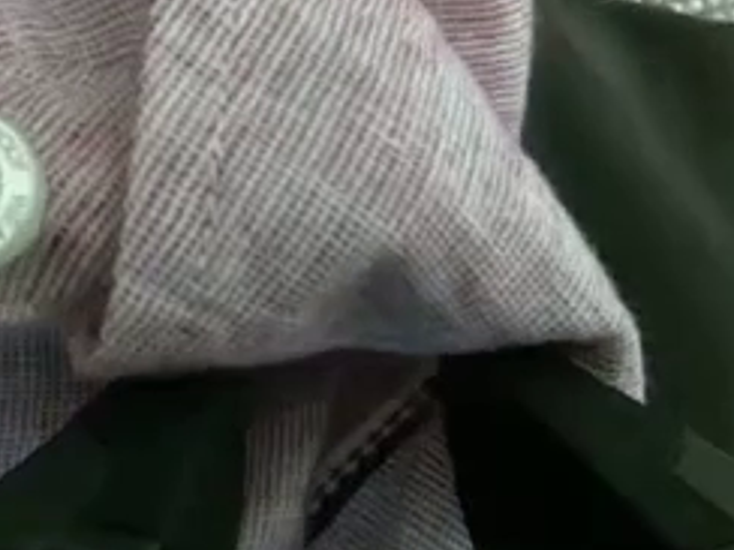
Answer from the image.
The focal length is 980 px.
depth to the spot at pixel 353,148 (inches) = 3.0
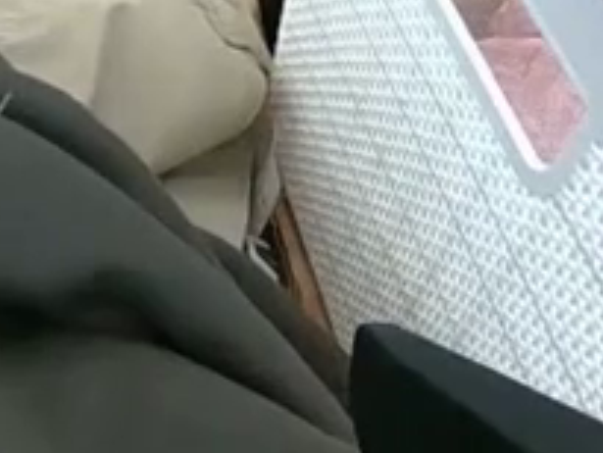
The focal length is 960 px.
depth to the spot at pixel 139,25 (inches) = 14.0
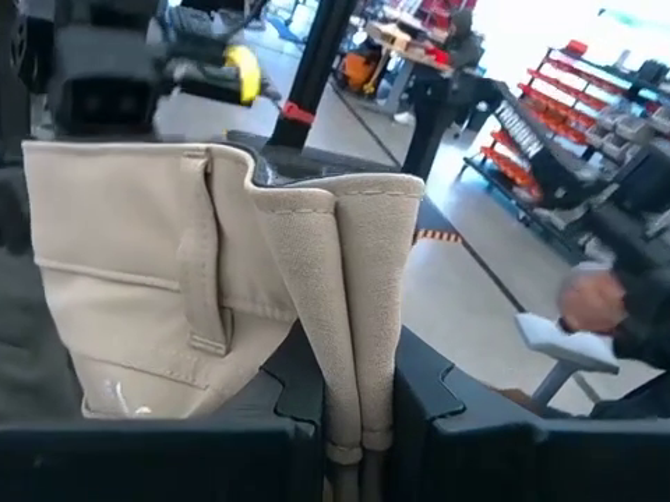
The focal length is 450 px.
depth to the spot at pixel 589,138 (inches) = 129.4
